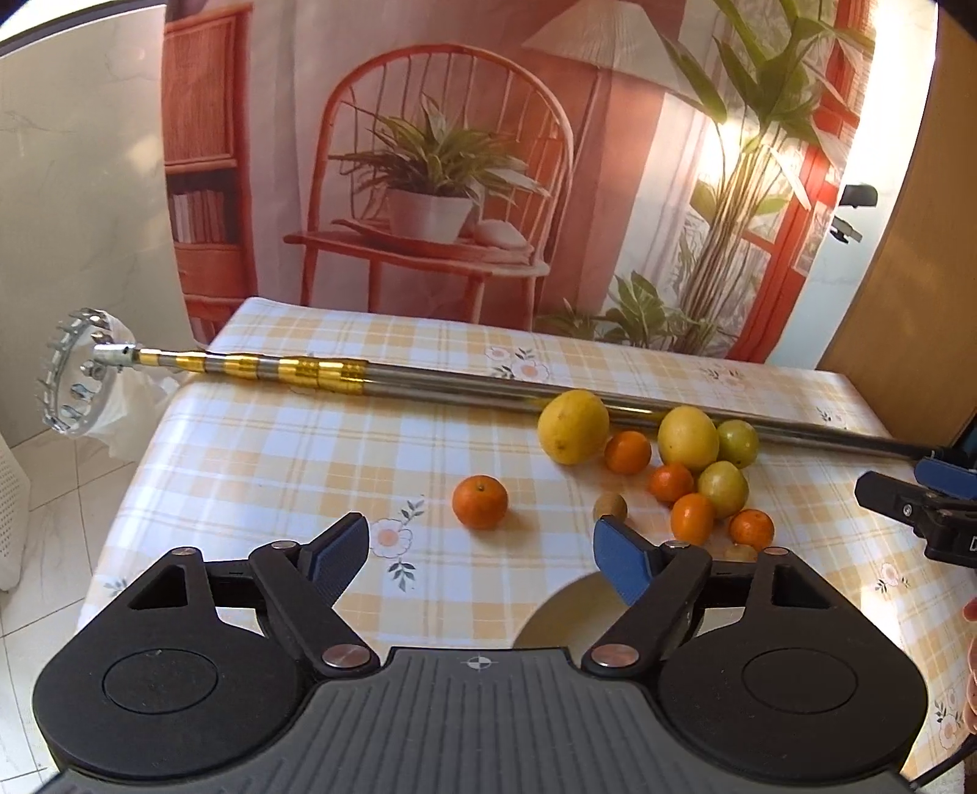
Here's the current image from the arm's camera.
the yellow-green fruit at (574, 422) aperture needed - 5.9 centimetres
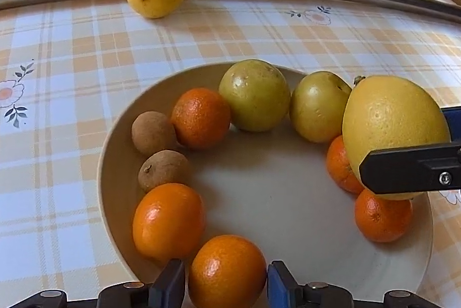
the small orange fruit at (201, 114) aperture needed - 3.5 centimetres
